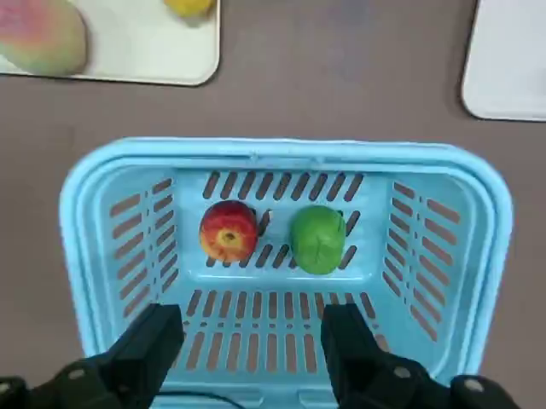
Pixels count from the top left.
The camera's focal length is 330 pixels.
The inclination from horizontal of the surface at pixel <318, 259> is 13 deg.
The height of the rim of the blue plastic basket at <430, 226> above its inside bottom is 6.9 inches.
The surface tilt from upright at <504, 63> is 89 deg.
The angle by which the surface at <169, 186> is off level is 83 deg.
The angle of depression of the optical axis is 74 deg.
